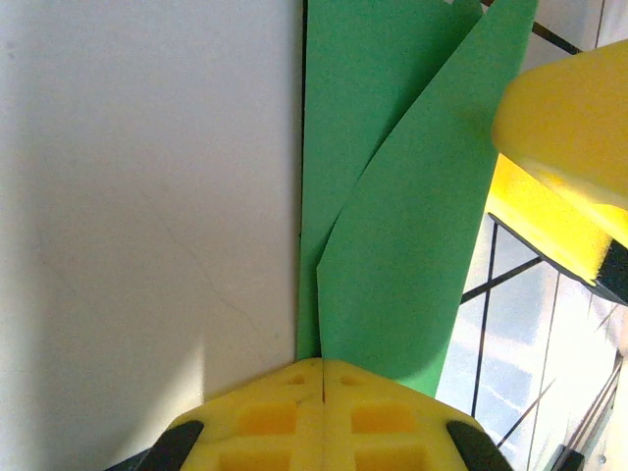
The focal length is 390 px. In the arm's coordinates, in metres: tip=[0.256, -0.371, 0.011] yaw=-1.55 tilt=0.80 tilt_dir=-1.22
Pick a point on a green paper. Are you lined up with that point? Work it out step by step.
Green paper: pixel (393, 267)
Spot straight below the gripper: (313, 376)
Error right in the image ≈ 0.018 m
Error up in the image ≈ 0.027 m
Image right, in the arm's axes = (cos(yaw), sin(yaw)) = (cos(-1.55), sin(-1.55)) = (0.021, -1.000)
Image up, in the arm's axes = (-sin(yaw), cos(yaw)) = (1.000, 0.021)
Move = error right * image right + error up * image up = 0.018 * (0.021, -1.000) + 0.027 * (1.000, 0.021) = (0.027, -0.017) m
New position = tip + move = (0.256, -0.371) + (0.027, -0.017) = (0.283, -0.388) m
Distance to move = sqrt(0.027^2 + (-0.017)^2) = 0.032 m
Lined up (within 0.02 m)? 0.032 >= 0.02, so no
